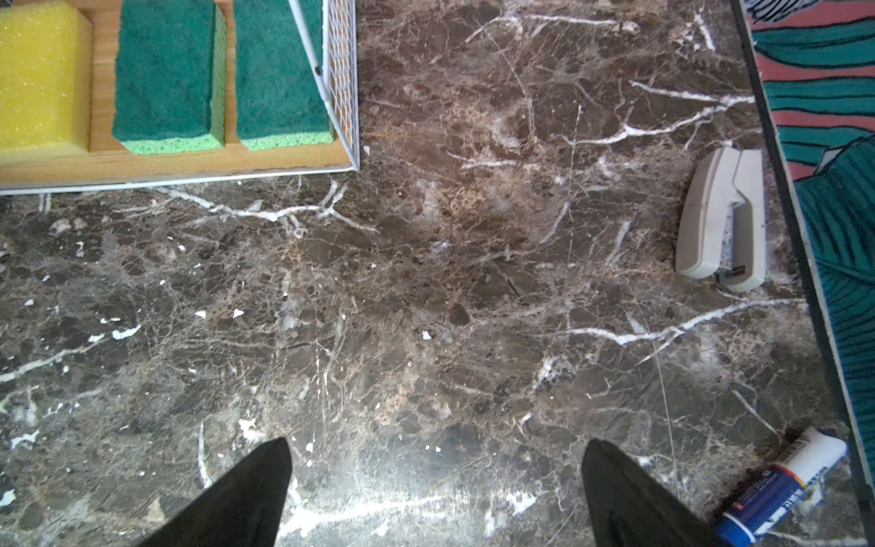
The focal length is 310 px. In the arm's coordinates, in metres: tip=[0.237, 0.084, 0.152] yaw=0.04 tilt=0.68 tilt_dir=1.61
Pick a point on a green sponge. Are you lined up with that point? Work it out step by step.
Green sponge: at (171, 35)
Going straight down, the gripper lands at: (433, 394)
Gap right in the picture ≈ -0.215 m
Gap up in the picture ≈ 0.260 m
Picture right, in the arm's axes = (cos(yaw), sin(yaw)) = (cos(0.04), sin(0.04)) = (0.999, 0.040)
Picture up, in the arm's axes = (-sin(yaw), cos(yaw)) = (-0.040, 0.999)
Move = gap right × picture right + gap up × picture up = -0.215 × (0.999, 0.040) + 0.260 × (-0.040, 0.999) = (-0.225, 0.251) m
New position = tip + move = (0.237, 0.084) + (-0.225, 0.251) = (0.012, 0.335) m
Length of the move = √((-0.225)² + 0.251²) = 0.337 m
Lined up (within 0.02 m)? 0.337 ≥ 0.02, so no
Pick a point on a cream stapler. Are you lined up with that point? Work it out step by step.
Cream stapler: at (721, 234)
Going straight down, the gripper lands at: (433, 394)
Gap right in the picture ≈ 0.218 m
Gap up in the picture ≈ 0.115 m
Picture right, in the arm's axes = (cos(yaw), sin(yaw)) = (cos(0.04), sin(0.04)) = (0.999, 0.040)
Picture up, in the arm's axes = (-sin(yaw), cos(yaw)) = (-0.040, 0.999)
Move = gap right × picture right + gap up × picture up = 0.218 × (0.999, 0.040) + 0.115 × (-0.040, 0.999) = (0.213, 0.124) m
New position = tip + move = (0.237, 0.084) + (0.213, 0.124) = (0.450, 0.208) m
Length of the move = √(0.213² + 0.124²) = 0.246 m
Lined up (within 0.02 m)? 0.246 ≥ 0.02, so no
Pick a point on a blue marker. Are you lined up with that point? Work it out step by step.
Blue marker: at (773, 487)
Going straight down, the gripper lands at: (433, 394)
Gap right in the picture ≈ 0.246 m
Gap up in the picture ≈ -0.056 m
Picture right, in the arm's axes = (cos(yaw), sin(yaw)) = (cos(0.04), sin(0.04)) = (0.999, 0.040)
Picture up, in the arm's axes = (-sin(yaw), cos(yaw)) = (-0.040, 0.999)
Move = gap right × picture right + gap up × picture up = 0.246 × (0.999, 0.040) + (-0.056) × (-0.040, 0.999) = (0.248, -0.046) m
New position = tip + move = (0.237, 0.084) + (0.248, -0.046) = (0.485, 0.038) m
Length of the move = √(0.248² + (-0.046)²) = 0.252 m
Lined up (within 0.02 m)? 0.252 ≥ 0.02, so no
